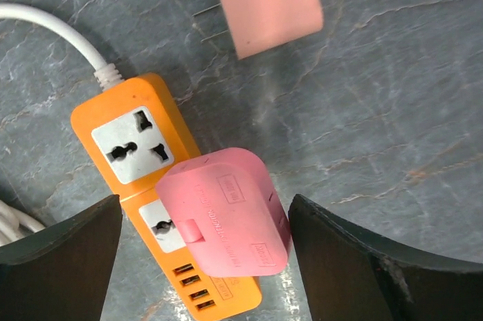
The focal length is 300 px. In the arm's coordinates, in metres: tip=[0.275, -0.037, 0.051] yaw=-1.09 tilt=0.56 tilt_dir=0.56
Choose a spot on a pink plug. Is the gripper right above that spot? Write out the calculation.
Pink plug: at (221, 221)
Where the gripper would land: (205, 200)
Offset right in the image ≈ 0.008 m
Offset up in the image ≈ -0.005 m
Image right, in the arm's axes = (cos(yaw), sin(yaw)) = (cos(-1.09), sin(-1.09)) = (0.462, -0.887)
Image up, in the arm's axes = (-sin(yaw), cos(yaw)) = (0.887, 0.462)
Move = offset right * image right + offset up * image up = 0.008 * (0.462, -0.887) + (-0.005) * (0.887, 0.462) = (-0.001, -0.009) m
Target = tip + move = (0.275, -0.037) + (-0.001, -0.009) = (0.274, -0.046) m
Distance to move = sqrt((-0.001)^2 + (-0.009)^2) = 0.009 m
Lined up (within 0.02 m)? 0.009 < 0.02, so yes
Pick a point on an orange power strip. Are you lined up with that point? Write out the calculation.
Orange power strip: at (124, 138)
Where the gripper would land: (205, 200)
Offset right in the image ≈ -0.043 m
Offset up in the image ≈ 0.027 m
Image right, in the arm's axes = (cos(yaw), sin(yaw)) = (cos(-1.09), sin(-1.09)) = (0.462, -0.887)
Image up, in the arm's axes = (-sin(yaw), cos(yaw)) = (0.887, 0.462)
Move = offset right * image right + offset up * image up = -0.043 * (0.462, -0.887) + 0.027 * (0.887, 0.462) = (0.004, 0.051) m
Target = tip + move = (0.275, -0.037) + (0.004, 0.051) = (0.279, 0.014) m
Distance to move = sqrt(0.004^2 + 0.051^2) = 0.051 m
Lined up (within 0.02 m)? 0.051 >= 0.02, so no
